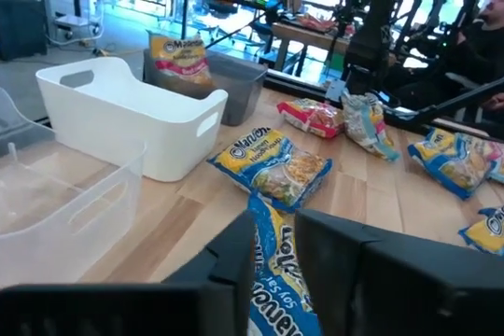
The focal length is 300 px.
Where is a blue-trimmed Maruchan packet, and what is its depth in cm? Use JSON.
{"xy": [273, 168], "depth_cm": 35.9}
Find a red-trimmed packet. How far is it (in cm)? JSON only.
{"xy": [310, 115], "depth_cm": 55.1}
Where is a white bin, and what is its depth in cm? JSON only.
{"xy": [110, 108], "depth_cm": 31.6}
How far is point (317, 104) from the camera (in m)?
0.601
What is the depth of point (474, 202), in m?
0.467
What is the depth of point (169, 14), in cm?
404.4
